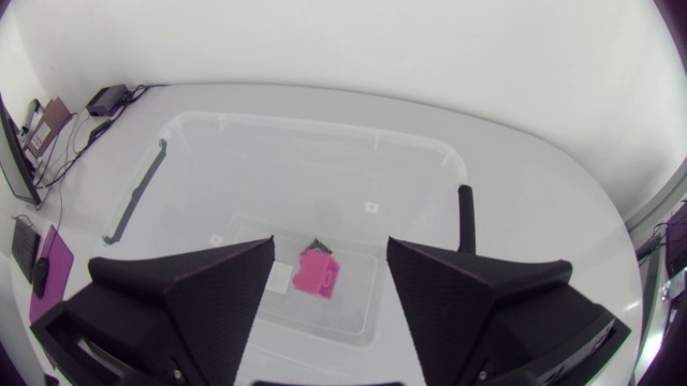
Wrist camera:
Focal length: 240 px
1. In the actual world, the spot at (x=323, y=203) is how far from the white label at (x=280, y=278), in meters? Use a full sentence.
Going straight from the spot at (x=323, y=203) to the white label at (x=280, y=278) covers 0.119 m.
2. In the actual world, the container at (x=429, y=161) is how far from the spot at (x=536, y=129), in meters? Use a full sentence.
Going straight from the container at (x=429, y=161) to the spot at (x=536, y=129) covers 0.486 m.
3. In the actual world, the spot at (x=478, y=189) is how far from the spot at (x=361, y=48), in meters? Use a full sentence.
Going straight from the spot at (x=478, y=189) to the spot at (x=361, y=48) covers 0.335 m.
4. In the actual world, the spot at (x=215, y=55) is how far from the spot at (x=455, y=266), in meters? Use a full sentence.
Going straight from the spot at (x=215, y=55) to the spot at (x=455, y=266) covers 0.640 m.
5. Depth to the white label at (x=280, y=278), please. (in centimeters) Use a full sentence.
The depth of the white label at (x=280, y=278) is 28.9 cm.
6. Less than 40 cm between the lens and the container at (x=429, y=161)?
Yes.
